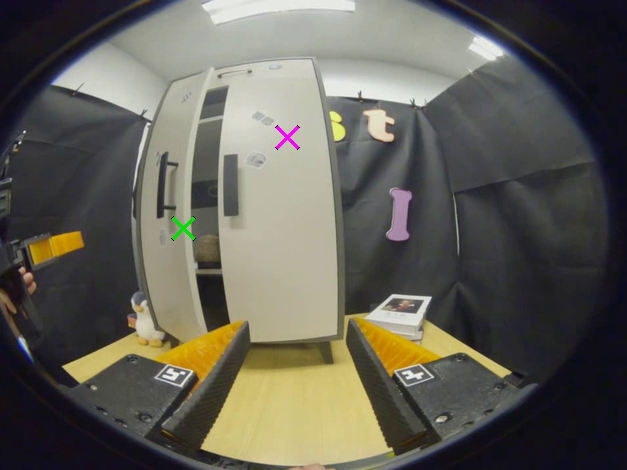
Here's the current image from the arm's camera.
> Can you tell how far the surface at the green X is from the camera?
11.7 inches.
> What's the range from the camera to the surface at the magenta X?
16.7 inches.
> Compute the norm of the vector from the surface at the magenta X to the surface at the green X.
12.3 inches.
